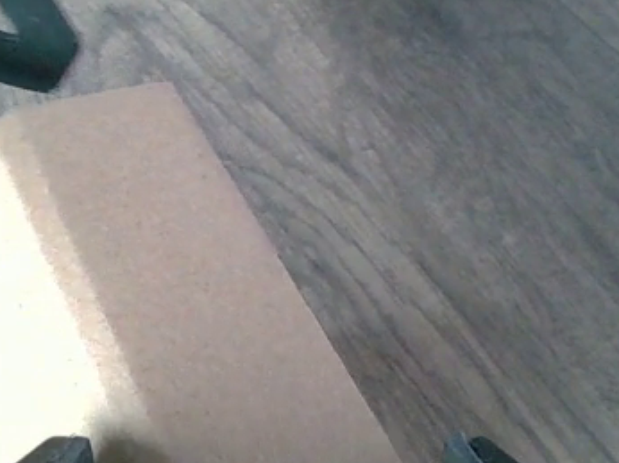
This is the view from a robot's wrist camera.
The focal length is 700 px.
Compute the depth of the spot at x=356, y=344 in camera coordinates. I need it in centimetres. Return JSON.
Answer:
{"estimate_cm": 31.1}
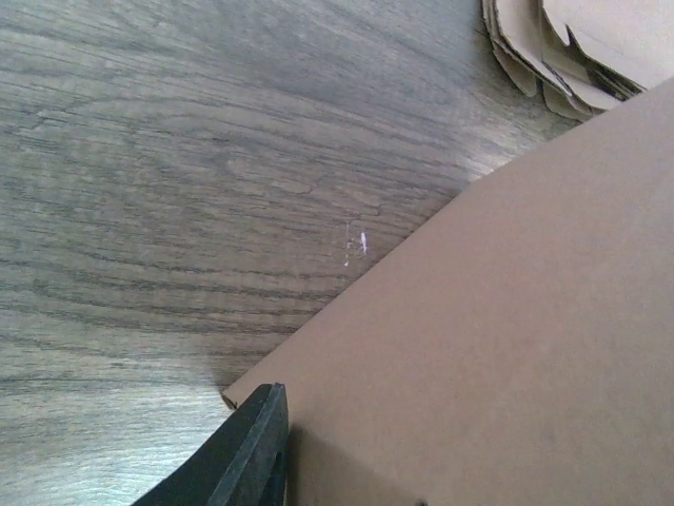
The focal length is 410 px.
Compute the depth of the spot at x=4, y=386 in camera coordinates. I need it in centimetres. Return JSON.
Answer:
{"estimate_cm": 15.4}
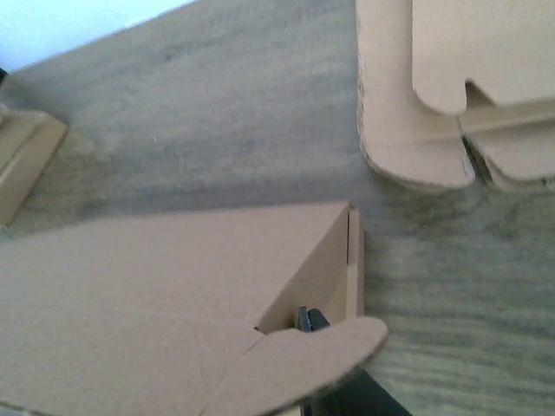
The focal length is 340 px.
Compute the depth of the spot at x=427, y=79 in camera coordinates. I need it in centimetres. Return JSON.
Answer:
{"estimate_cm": 20.3}
